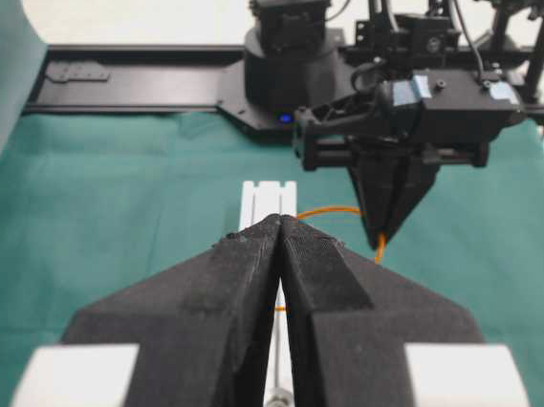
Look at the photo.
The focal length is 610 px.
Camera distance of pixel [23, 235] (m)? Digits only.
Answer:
0.625
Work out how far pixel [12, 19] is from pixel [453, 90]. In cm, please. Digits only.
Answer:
63.4
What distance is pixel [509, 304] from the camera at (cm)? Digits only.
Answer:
54.9
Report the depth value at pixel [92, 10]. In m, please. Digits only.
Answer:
2.491
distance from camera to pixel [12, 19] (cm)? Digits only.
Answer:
78.7
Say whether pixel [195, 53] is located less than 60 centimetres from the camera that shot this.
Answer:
Nope
